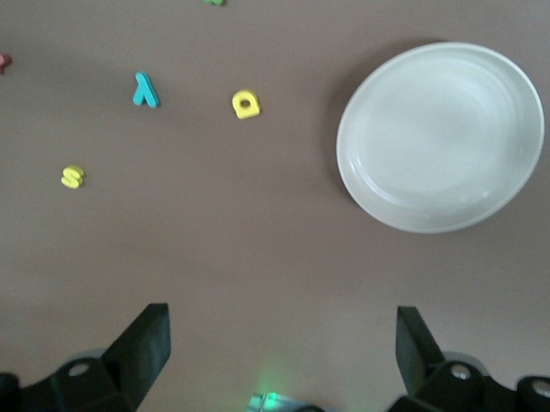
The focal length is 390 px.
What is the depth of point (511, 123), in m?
0.378
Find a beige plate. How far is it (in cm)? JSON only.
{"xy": [439, 139], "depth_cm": 39.4}
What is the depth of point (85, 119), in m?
0.411
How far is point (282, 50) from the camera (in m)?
0.368
